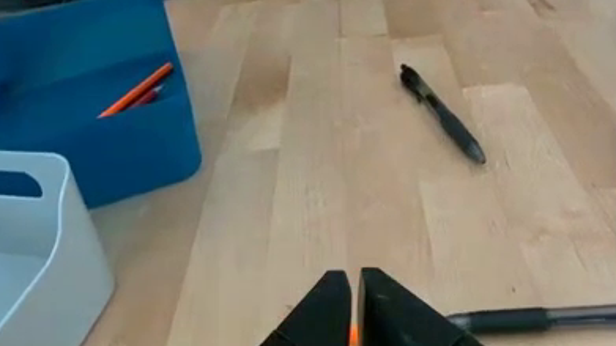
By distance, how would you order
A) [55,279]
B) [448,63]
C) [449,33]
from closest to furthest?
[55,279] → [448,63] → [449,33]

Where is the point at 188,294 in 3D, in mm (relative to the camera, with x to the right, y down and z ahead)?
(-67, 68, 280)

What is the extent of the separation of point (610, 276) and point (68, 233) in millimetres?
269

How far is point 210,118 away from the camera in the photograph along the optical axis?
16.78 inches

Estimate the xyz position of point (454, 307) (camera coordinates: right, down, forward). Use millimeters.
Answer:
(73, 67, 250)

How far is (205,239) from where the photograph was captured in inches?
12.37

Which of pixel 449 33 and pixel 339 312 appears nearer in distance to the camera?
pixel 339 312

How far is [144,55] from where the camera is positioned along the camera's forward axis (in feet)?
1.750

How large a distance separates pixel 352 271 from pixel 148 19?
0.368 m

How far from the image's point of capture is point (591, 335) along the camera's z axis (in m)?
0.227

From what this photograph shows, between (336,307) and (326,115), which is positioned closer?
(336,307)

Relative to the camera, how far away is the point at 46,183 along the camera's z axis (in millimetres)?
271

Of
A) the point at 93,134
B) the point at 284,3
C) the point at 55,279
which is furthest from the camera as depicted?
the point at 284,3

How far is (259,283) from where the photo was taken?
28.0 cm

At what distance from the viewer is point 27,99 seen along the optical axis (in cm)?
50.0

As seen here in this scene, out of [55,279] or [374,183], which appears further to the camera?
[374,183]

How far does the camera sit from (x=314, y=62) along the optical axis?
47.9cm

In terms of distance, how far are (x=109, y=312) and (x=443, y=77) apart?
306mm

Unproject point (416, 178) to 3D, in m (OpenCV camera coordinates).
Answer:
(0.070, 0.004, 0.330)

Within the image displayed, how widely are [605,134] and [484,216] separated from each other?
11.5cm

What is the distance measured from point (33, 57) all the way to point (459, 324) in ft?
1.575

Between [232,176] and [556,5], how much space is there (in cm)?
36.5

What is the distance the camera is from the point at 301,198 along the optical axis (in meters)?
0.331
